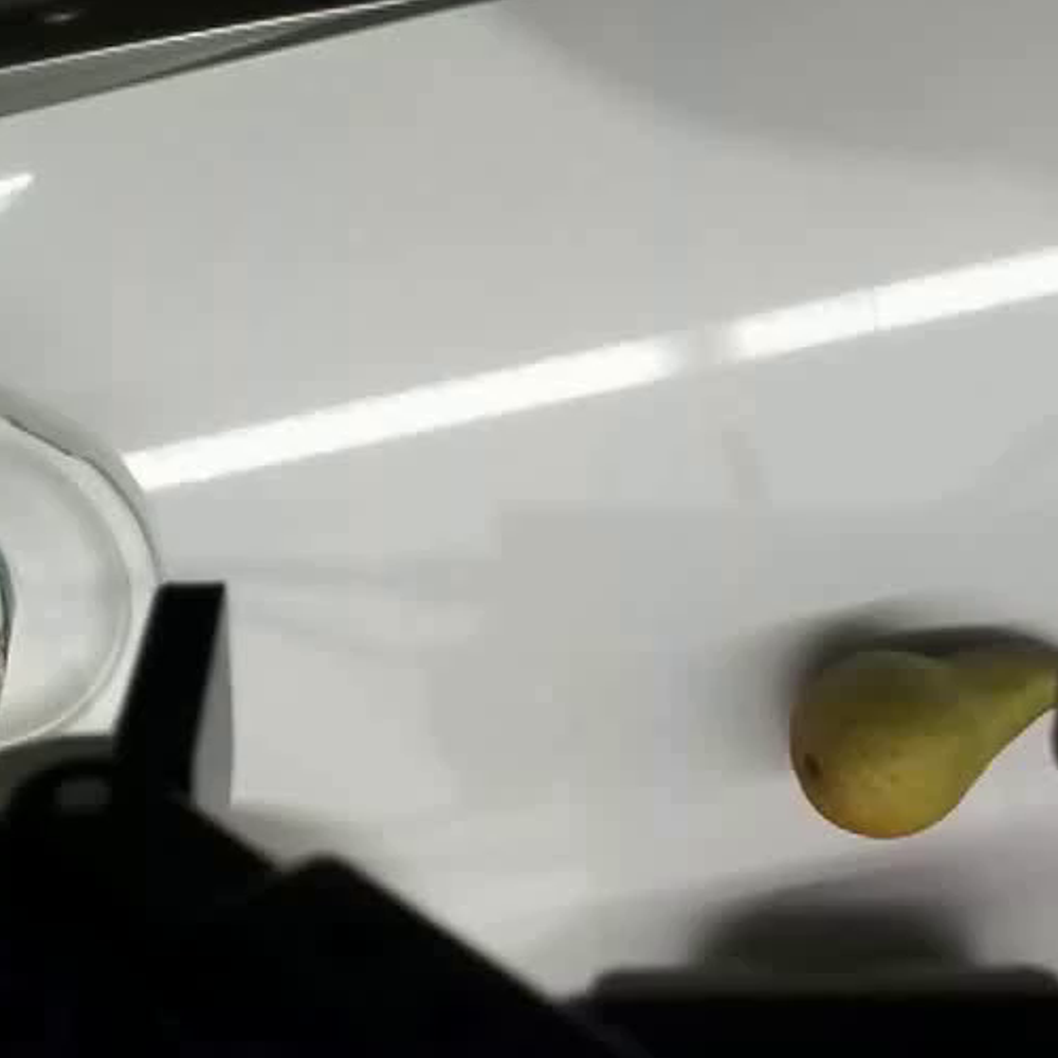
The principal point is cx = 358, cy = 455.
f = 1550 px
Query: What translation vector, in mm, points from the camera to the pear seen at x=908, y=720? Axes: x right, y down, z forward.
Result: 185, 88, 527
